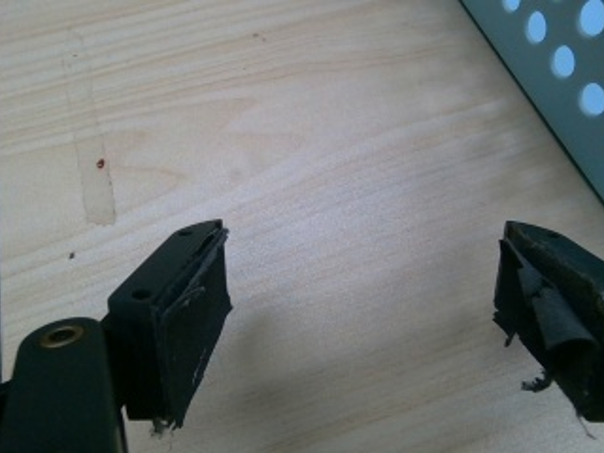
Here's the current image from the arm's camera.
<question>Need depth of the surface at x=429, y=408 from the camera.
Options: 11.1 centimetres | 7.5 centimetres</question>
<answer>11.1 centimetres</answer>
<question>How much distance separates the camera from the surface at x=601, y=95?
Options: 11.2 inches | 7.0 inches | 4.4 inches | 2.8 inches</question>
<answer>4.4 inches</answer>
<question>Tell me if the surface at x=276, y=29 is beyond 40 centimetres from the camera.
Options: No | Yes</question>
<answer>No</answer>
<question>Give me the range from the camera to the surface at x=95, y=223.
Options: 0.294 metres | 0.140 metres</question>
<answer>0.140 metres</answer>
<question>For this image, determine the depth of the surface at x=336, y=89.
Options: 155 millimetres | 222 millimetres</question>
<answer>155 millimetres</answer>
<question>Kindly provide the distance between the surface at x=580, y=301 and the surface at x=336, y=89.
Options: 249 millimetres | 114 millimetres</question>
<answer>114 millimetres</answer>
